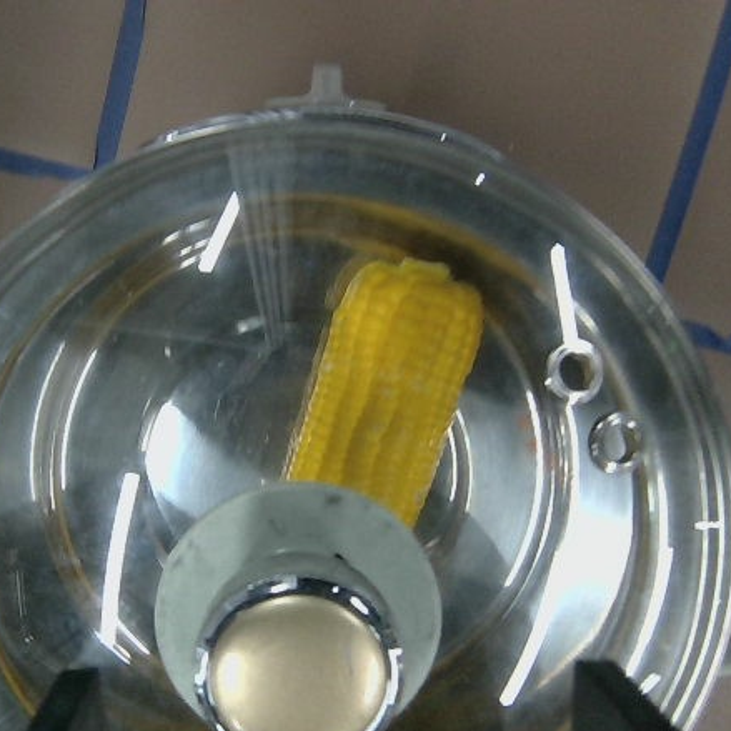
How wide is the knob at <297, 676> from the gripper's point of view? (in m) roughly 0.061 m
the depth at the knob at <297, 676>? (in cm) The camera is 15.9 cm from the knob at <297, 676>.
